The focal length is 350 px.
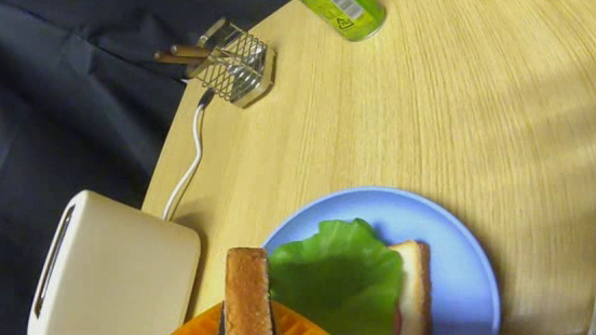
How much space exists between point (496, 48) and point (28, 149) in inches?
40.44

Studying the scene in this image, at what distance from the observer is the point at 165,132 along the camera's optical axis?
1044mm

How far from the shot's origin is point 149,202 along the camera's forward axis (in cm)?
62.6

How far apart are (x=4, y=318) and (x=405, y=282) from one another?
3.176 feet

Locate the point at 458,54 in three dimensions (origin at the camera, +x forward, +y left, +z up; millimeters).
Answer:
(262, -137, 106)

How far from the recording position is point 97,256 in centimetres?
29.3

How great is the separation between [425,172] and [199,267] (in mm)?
285

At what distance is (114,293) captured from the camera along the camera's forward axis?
0.967ft

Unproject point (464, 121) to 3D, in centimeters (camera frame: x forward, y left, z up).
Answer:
(23.6, -12.2, 3.7)

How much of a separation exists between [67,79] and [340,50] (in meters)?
0.859

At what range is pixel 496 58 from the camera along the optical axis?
0.231m

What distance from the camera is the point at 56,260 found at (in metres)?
0.271

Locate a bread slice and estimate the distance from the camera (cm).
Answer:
(411,312), 17.6 cm

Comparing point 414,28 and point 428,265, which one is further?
point 414,28

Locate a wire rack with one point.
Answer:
(230, 63)

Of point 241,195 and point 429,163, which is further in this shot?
point 241,195

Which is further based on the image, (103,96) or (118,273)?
(103,96)

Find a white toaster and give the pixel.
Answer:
[116, 284]

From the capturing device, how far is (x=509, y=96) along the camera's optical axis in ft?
0.700

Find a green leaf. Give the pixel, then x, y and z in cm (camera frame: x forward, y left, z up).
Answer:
[341,279], at (20.3, -2.8, -7.6)

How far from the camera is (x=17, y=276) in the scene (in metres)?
0.664

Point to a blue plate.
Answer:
(465,268)
